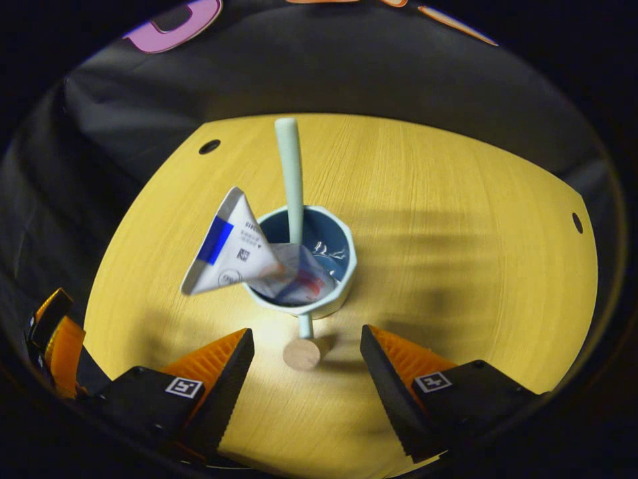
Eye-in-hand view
Operator: Measure how much further back the surface at (358, 111) is relative to the surface at (471, 233). (Unit: millimeters) Number only.
Robot: 136
Operator: Give me the difference in range between the surface at (309, 120) and the surface at (397, 187), the first being farther. (Unit: millimeters) Number only.
Robot: 113
Operator: Of the surface at (163, 310) and the surface at (411, 142), is the latter farther from the camera?
Robot: yes
Operator: Can you estimate how far the surface at (358, 111) is from the surface at (411, 142) (millimeters)? Number only.
Robot: 139
Operator: Please report the distance between the lens and the surface at (391, 128). (Unit: millimeters) Number only.
Robot: 337
